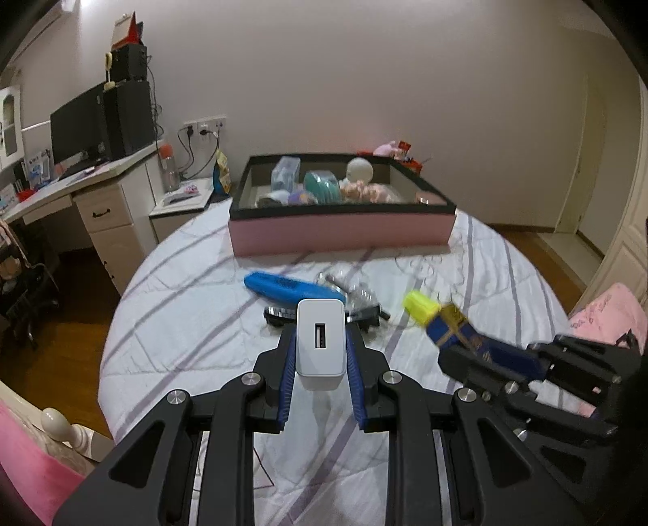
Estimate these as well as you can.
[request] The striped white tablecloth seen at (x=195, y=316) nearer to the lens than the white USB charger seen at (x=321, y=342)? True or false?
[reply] False.
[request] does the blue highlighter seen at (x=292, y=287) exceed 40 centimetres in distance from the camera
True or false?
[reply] False.
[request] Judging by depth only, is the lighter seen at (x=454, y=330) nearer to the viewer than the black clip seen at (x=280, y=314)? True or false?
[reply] True.
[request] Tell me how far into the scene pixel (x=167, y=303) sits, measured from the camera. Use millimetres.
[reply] 208 millimetres.
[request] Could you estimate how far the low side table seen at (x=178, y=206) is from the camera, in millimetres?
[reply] 992 millimetres.
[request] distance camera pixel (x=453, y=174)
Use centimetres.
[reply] 149.3 centimetres.
